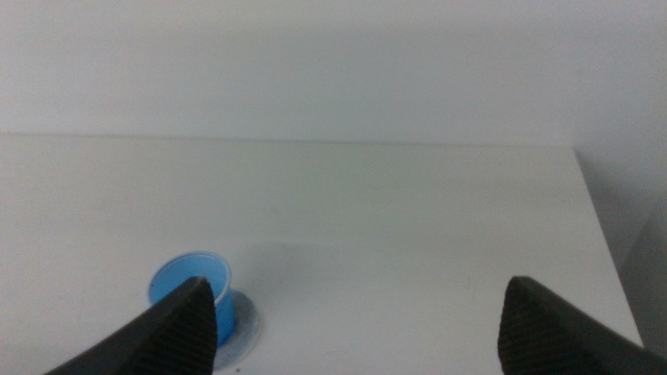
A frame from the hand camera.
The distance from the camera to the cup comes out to 430 mm.
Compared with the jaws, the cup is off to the left.
